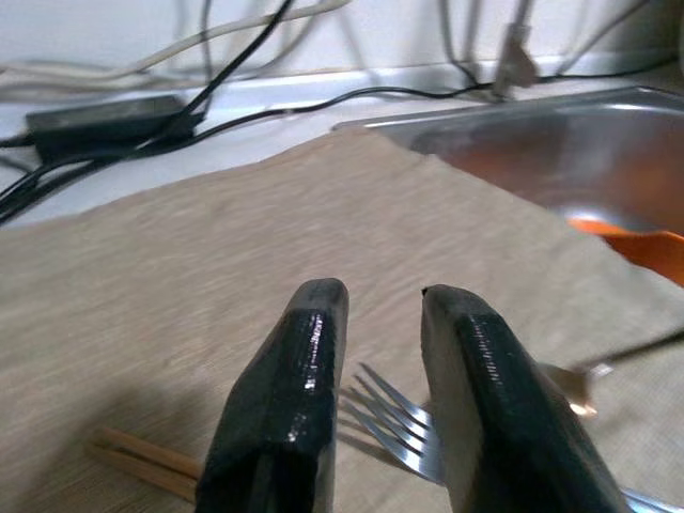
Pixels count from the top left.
**Point 245,397 is how far from the camera? No need to be exact.**
6cm.

**How far does point 174,236 sit from point 577,290? No need to be exact.**
25cm.

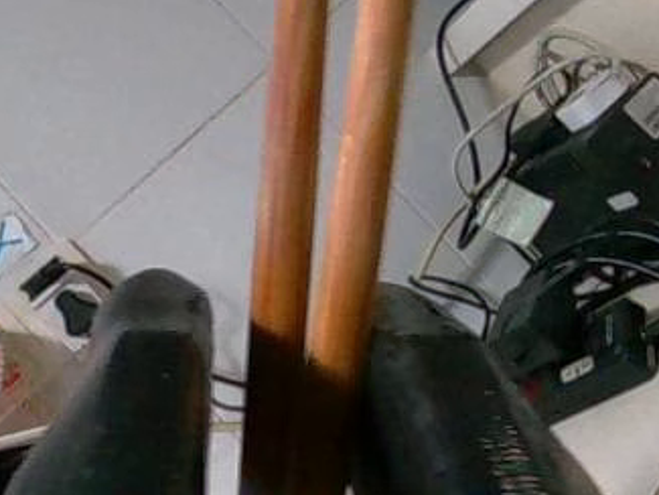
**Point 11,414 is how far from the camera? No need to be exact.**
76cm.

**How far does point 591,244 sit from point 288,295? No need to be exact.**
57cm.

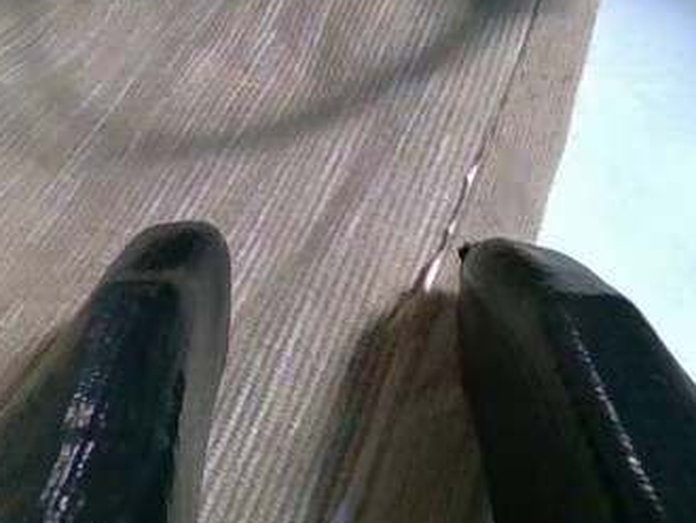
**Point 22,430 is how far from the camera? No need to be exact.**
6cm.

**How far does point 684,327 sit from point 204,181? No need to be exact.**
7cm.

